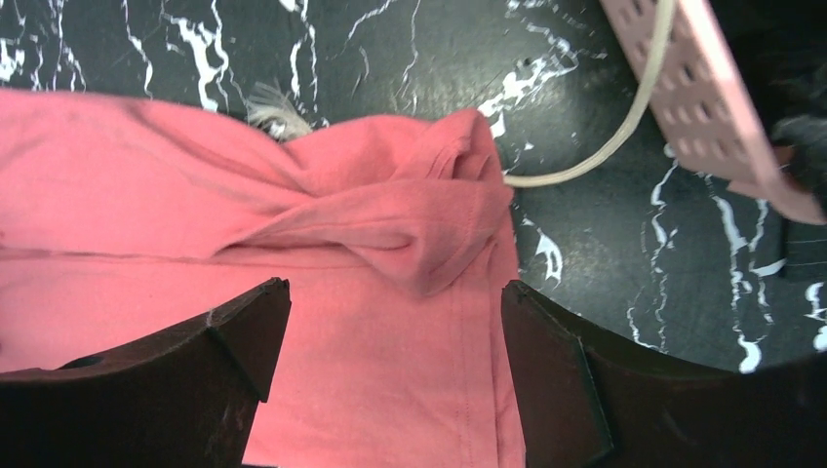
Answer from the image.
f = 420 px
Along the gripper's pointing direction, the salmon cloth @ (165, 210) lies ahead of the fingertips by 86 millimetres.
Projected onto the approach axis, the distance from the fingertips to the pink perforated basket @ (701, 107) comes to 46 millimetres.
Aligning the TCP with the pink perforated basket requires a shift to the right.
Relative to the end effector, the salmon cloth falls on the left.
